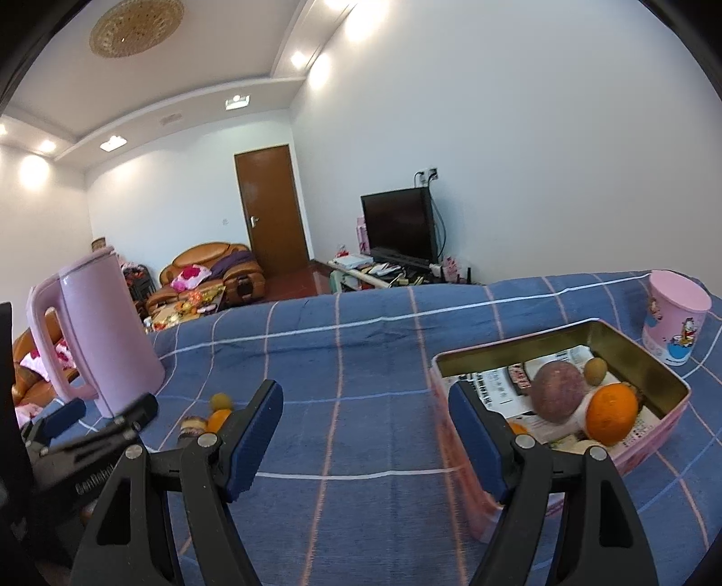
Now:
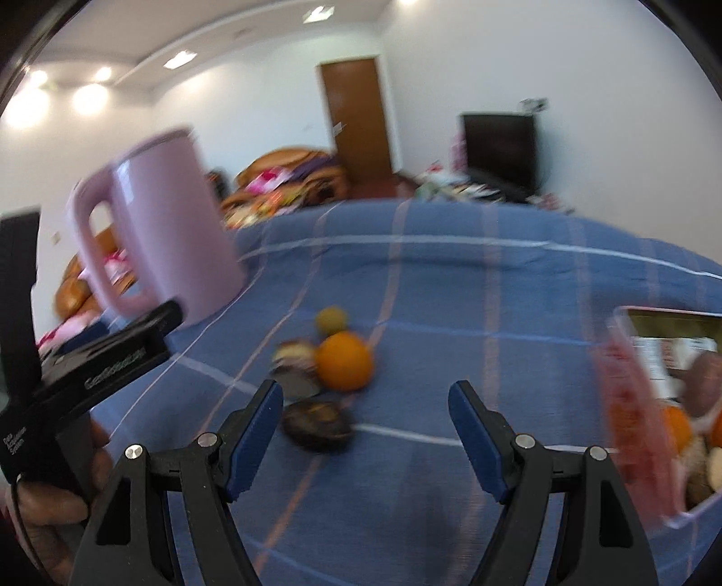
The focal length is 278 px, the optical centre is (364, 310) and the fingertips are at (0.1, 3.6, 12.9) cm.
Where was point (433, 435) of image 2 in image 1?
[287, 473]
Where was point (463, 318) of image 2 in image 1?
[319, 390]
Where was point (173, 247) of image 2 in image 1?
[108, 348]
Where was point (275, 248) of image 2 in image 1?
[183, 350]
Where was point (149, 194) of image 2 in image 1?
[86, 303]
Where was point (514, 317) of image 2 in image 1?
[358, 382]
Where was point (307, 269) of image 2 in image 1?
[206, 366]
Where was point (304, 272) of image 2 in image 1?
[204, 369]
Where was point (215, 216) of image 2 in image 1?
[138, 322]
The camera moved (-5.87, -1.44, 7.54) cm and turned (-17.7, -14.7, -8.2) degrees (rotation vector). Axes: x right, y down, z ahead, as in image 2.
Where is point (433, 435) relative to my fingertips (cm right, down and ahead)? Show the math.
Same point in image 1: (287, 473)
Lens distortion: too large to triangulate
Depth by eye ≈ 14.2 cm
Right of the camera ≈ 3.9 cm
Down from the camera ≈ 7.0 cm
Offset = (right, down, depth) − fingertips = (3.9, 7.0, 14.2) − (0.1, 3.6, 12.9) = (3.8, 3.4, 1.3) cm
Would closing now pinch that exact spot? no
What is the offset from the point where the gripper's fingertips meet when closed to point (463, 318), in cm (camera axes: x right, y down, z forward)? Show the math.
Same point in image 1: (319, 390)
Lens distortion: too large to triangulate
Depth by eye ≈ 21.1 cm
Right of the camera ≈ 7.9 cm
Down from the camera ≈ 0.6 cm
Offset = (right, down, depth) − fingertips = (7.9, 0.6, 21.1) − (0.1, 3.6, 12.9) = (7.8, -3.0, 8.2) cm
Would closing now pinch that exact spot? no
